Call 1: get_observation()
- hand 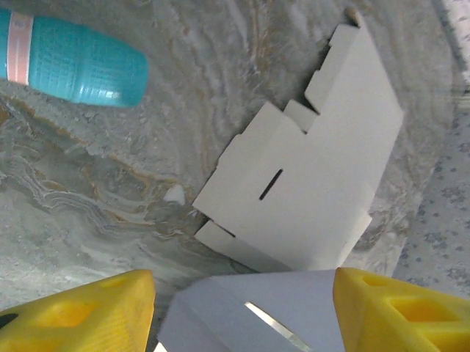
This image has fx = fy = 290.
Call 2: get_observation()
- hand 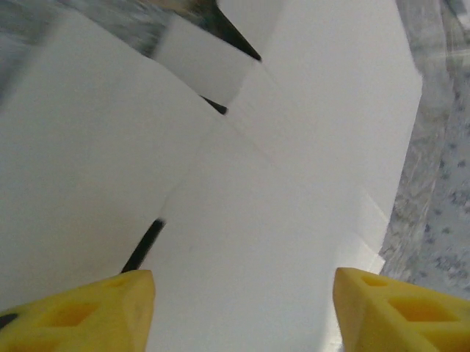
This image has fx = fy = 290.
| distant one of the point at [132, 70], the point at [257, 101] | The point at [257, 101] |
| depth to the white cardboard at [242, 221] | 166mm |
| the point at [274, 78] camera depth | 162mm |
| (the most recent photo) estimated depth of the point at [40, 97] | 93mm |
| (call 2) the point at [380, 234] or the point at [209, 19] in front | The point at [209, 19] |
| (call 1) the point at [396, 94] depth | 457mm |
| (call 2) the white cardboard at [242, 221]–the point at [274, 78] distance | 83mm |
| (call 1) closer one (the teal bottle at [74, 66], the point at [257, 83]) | The teal bottle at [74, 66] |
